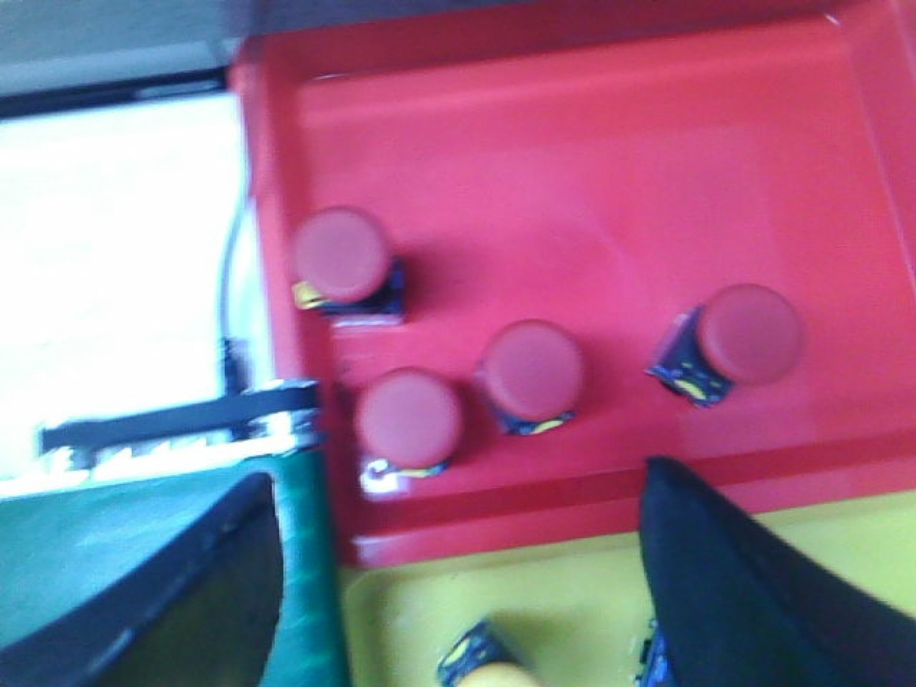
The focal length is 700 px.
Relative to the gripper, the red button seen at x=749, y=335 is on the right.
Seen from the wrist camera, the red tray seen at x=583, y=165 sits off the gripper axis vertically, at 22 mm up.
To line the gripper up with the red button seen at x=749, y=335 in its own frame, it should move 106 mm to the right and 24 mm down.
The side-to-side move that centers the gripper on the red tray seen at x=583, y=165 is 60 mm to the right.
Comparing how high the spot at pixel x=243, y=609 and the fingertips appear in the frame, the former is lower.
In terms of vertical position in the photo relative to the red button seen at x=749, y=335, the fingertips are further down.
